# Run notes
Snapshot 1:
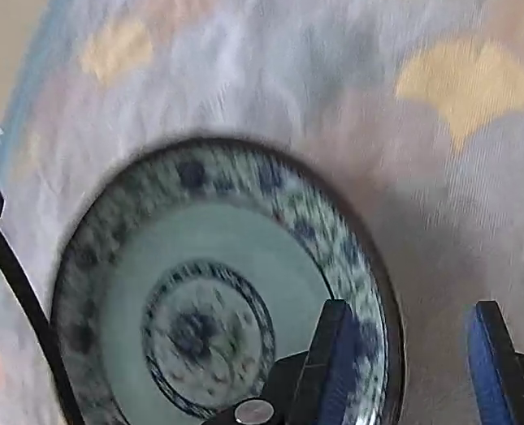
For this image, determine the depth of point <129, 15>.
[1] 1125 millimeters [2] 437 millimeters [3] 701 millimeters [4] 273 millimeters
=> 4
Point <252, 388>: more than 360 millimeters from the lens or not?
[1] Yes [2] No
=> 2
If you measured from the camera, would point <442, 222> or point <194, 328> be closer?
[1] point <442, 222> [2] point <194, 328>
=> 1
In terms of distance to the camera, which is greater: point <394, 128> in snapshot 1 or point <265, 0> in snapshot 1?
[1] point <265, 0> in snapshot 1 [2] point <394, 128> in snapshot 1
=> 1
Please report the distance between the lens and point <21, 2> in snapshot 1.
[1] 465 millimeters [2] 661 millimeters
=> 1
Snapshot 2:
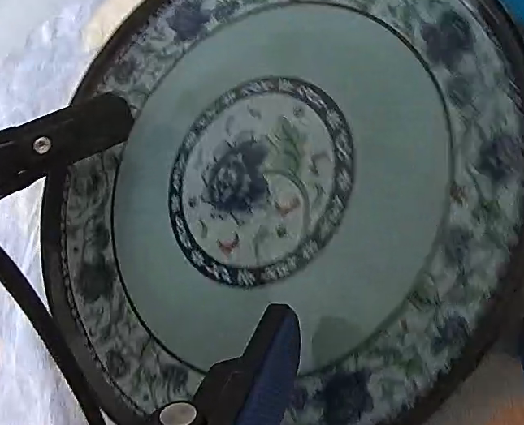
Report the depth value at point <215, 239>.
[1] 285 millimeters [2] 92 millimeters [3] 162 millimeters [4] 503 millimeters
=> 3
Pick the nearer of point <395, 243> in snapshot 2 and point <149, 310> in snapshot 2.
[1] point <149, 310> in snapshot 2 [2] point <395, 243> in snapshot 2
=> 2
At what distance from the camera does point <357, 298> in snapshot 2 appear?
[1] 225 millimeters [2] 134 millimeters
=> 2
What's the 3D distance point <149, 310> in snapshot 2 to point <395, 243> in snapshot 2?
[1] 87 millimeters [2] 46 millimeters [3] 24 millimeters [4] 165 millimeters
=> 1
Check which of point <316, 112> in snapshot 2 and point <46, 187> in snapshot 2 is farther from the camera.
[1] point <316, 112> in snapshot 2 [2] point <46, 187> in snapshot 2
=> 2
